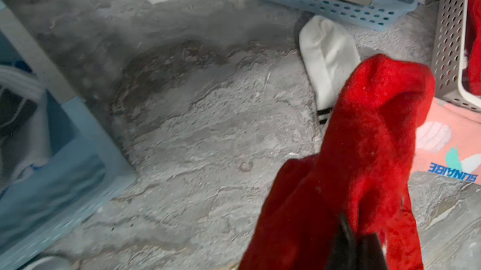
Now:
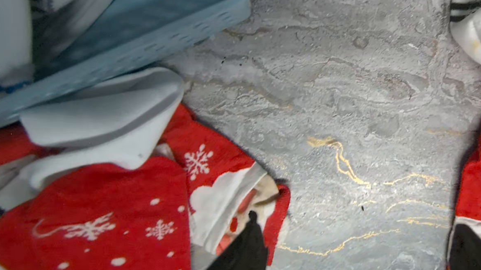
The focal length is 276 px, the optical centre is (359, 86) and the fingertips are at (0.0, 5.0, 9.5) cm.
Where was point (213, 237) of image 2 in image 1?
out of view
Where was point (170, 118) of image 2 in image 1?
out of view
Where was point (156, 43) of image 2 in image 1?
[35, 240]
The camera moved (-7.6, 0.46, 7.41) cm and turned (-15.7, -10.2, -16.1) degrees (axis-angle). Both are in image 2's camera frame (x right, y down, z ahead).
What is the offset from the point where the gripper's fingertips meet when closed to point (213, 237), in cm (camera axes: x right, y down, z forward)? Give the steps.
Match in image 1: out of view, so can't triangulate
Depth by eye ≈ 21.7 cm
Right of the camera ≈ -11.5 cm
Down from the camera ≈ 11.1 cm
From the fingertips = (right, down, depth) - fingertips = (-11.5, 11.1, 21.7) - (0.0, 5.0, 9.5) = (-11.5, 6.1, 12.2) cm
Between the fingers? no
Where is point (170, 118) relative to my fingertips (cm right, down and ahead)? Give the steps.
Match in image 1: out of view, so can't triangulate
Depth by eye ≈ 18.9 cm
Right of the camera = (x - centre x) · depth / focal length = (170 - 359) · 18.9 / 276 = -12.9 cm
Down from the camera = (y - centre y) · depth / focal length = (118 - 86) · 18.9 / 276 = 2.2 cm
From the fingertips = (right, down, depth) - fingertips = (-12.9, 2.2, 18.9) - (0.0, 5.0, 9.5) = (-12.9, -2.8, 9.4) cm
Between the fingers? no
